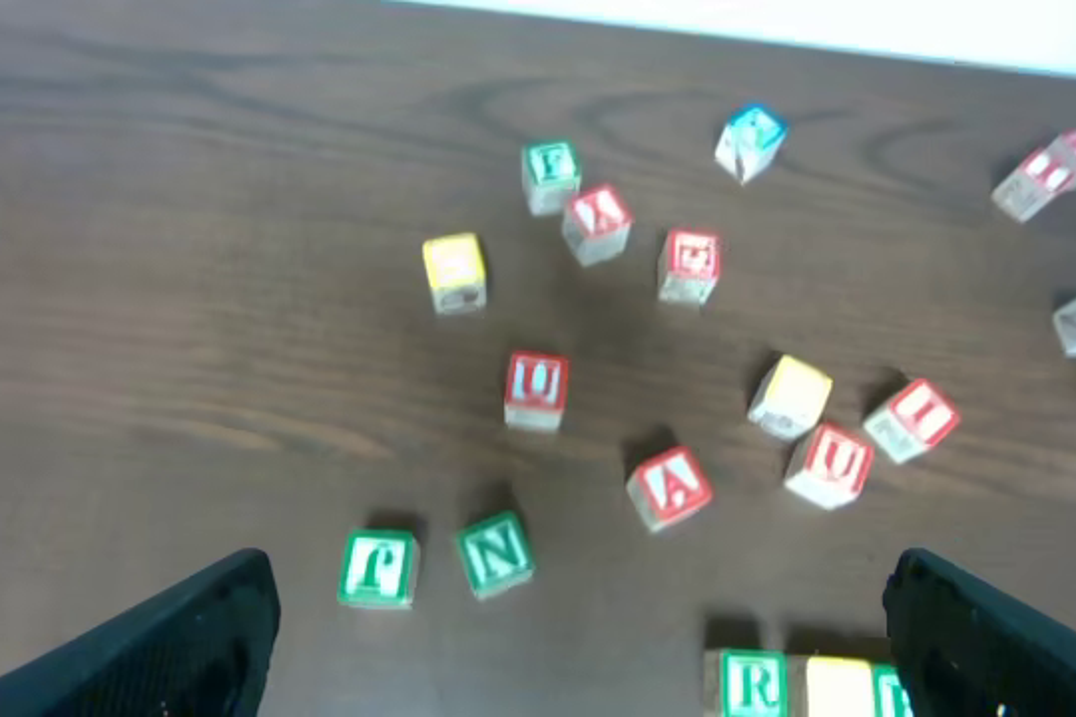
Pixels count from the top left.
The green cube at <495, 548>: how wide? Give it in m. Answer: 0.030 metres
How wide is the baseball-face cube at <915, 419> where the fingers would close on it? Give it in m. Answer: 0.043 metres
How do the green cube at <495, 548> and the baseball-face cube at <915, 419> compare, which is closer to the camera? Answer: the green cube
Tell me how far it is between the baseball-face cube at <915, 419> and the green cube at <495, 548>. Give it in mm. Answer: 230 millimetres
